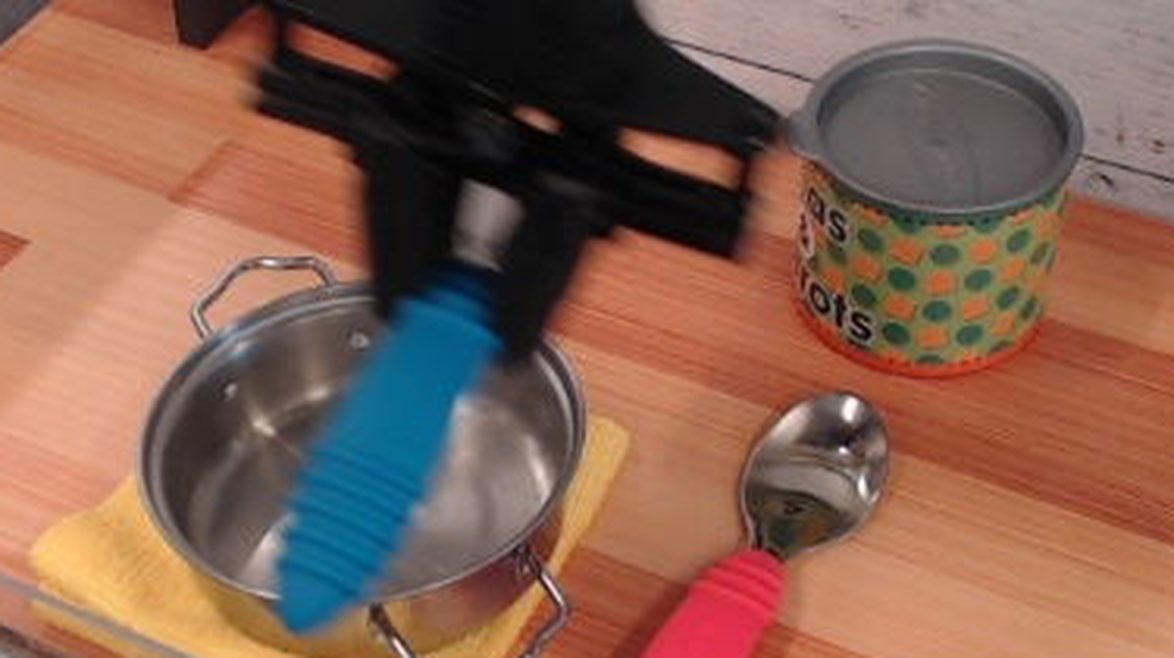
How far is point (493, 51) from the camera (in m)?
0.34
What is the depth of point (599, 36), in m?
0.35
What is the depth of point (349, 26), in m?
0.35
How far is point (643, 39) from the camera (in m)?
0.36
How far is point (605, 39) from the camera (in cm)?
35.5
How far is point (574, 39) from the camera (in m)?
0.34
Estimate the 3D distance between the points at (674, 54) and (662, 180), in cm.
2.4
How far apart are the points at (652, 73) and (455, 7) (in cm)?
4.0
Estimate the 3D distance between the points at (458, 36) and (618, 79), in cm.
3.1
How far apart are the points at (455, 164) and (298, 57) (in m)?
0.04
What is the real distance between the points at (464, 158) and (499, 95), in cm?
2.5
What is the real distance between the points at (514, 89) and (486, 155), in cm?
2.4
